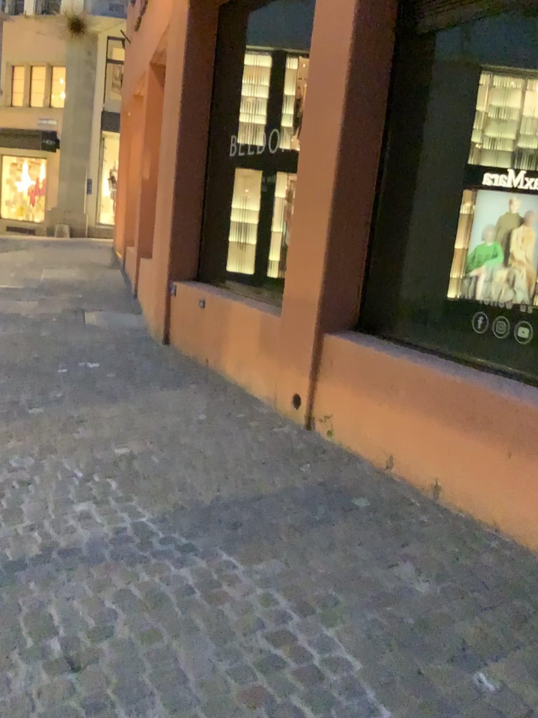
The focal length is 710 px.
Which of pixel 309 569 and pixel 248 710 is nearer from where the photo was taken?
pixel 248 710

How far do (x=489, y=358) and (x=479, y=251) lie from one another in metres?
0.58

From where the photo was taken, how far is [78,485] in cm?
352

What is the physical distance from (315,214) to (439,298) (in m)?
0.99

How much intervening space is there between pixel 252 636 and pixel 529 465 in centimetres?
146

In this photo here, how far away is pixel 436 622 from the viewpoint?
8.05ft

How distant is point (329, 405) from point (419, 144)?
1666 mm

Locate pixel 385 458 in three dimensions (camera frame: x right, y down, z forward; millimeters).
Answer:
(651, 555, 3974)

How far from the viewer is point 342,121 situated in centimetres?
439

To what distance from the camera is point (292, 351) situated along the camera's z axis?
4.82 meters

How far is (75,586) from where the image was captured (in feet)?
8.44

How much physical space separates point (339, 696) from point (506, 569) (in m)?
1.10

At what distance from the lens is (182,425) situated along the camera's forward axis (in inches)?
179

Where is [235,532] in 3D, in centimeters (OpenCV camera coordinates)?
(-14, 75, 309)

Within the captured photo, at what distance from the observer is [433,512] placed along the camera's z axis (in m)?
3.37

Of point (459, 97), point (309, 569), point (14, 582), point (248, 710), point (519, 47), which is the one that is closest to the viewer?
point (248, 710)

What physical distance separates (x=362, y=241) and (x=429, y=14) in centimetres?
136

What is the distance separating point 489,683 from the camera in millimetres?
2152

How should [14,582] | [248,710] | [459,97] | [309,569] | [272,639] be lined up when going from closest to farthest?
[248,710] → [272,639] → [14,582] → [309,569] → [459,97]

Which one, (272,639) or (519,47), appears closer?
(272,639)

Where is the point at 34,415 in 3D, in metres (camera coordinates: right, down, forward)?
(-1.51, 0.36, 4.60)

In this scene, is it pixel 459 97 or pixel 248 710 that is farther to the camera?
pixel 459 97

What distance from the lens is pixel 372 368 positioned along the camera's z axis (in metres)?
4.10
